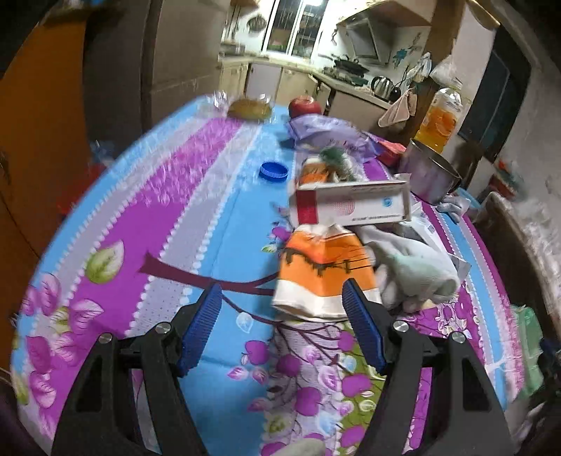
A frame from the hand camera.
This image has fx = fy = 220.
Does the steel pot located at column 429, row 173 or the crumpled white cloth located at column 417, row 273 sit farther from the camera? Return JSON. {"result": "steel pot"}
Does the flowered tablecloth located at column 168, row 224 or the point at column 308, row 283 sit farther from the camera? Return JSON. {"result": "flowered tablecloth located at column 168, row 224"}
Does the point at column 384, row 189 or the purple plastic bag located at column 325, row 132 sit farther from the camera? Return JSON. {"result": "purple plastic bag located at column 325, row 132"}
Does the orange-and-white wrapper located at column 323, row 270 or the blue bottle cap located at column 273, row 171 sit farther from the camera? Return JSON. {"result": "blue bottle cap"}
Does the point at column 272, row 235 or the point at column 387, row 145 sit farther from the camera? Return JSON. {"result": "point at column 387, row 145"}
